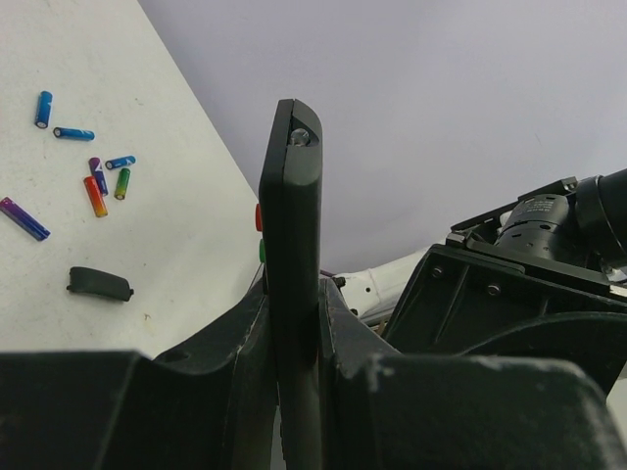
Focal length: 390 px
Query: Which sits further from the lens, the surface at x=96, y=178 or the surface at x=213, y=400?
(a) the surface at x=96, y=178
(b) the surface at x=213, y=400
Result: a
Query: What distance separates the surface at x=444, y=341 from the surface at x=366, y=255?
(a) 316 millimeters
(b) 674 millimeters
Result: b
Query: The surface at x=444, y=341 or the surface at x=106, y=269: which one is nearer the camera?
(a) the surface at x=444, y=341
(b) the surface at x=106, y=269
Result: a
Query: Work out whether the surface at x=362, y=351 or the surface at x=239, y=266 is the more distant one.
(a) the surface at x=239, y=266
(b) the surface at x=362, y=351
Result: a
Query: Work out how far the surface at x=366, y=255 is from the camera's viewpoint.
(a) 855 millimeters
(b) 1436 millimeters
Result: a
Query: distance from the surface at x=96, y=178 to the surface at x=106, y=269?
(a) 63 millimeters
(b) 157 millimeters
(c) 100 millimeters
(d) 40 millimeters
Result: c
